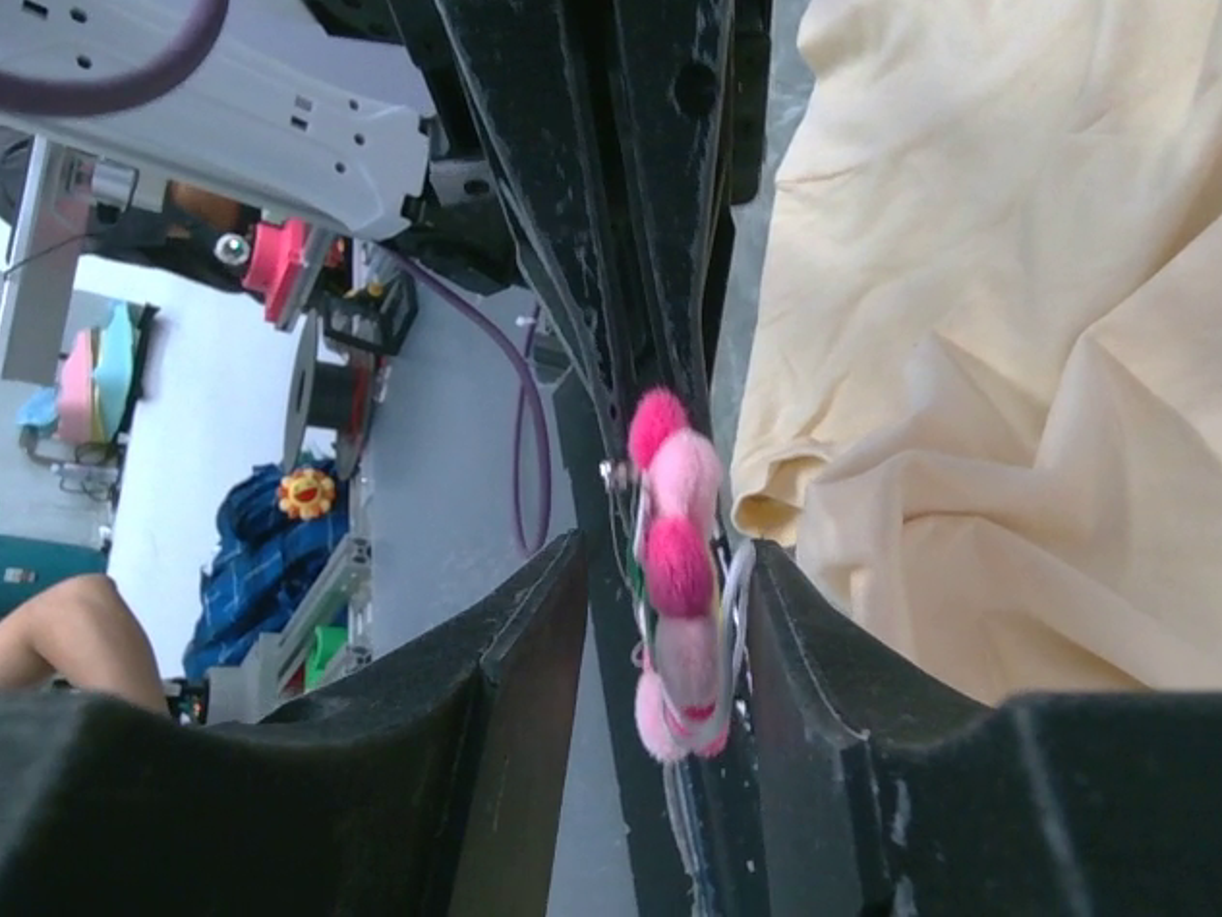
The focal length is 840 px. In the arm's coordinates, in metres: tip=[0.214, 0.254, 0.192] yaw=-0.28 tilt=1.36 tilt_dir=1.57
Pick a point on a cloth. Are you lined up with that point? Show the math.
Cloth: pixel (1116, 457)
Where the gripper would land if lowered straight down: (1069, 626)
Offset right in the image ≈ 0.007 m
Offset up in the image ≈ 0.054 m
Image right, in the arm's axes = (cos(yaw), sin(yaw)) = (cos(-0.28), sin(-0.28)) = (0.961, -0.276)
Image up, in the arm's axes = (-sin(yaw), cos(yaw)) = (0.276, 0.961)
Move = offset right * image right + offset up * image up = 0.007 * (0.961, -0.276) + 0.054 * (0.276, 0.961) = (0.022, 0.050) m
New position = tip + move = (0.214, 0.254) + (0.022, 0.050) = (0.236, 0.304) m
Distance to move = sqrt(0.022^2 + 0.050^2) = 0.055 m
Lined up (within 0.02 m)? 0.055 >= 0.02, so no
